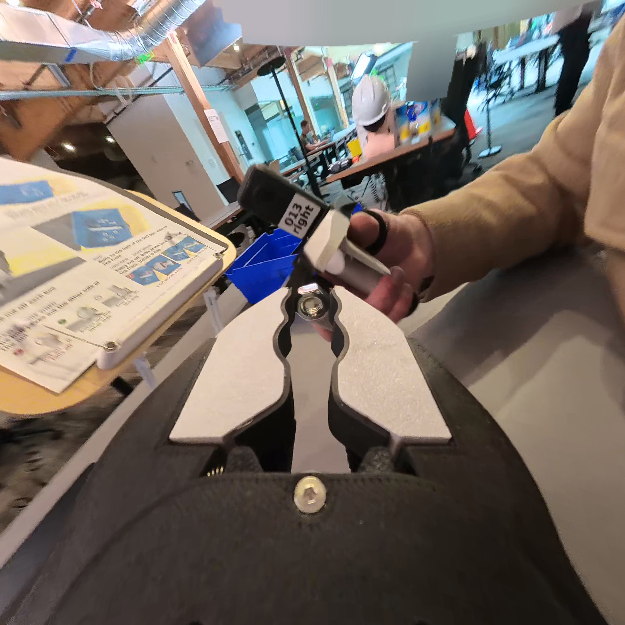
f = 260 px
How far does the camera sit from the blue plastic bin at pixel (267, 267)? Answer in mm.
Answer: 530 mm.
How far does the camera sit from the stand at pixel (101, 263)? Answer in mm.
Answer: 332 mm.
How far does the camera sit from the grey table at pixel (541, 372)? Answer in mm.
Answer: 254 mm.
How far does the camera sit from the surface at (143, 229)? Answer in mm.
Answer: 394 mm.
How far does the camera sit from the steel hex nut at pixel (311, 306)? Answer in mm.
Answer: 131 mm.
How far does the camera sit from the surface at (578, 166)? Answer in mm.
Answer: 285 mm.
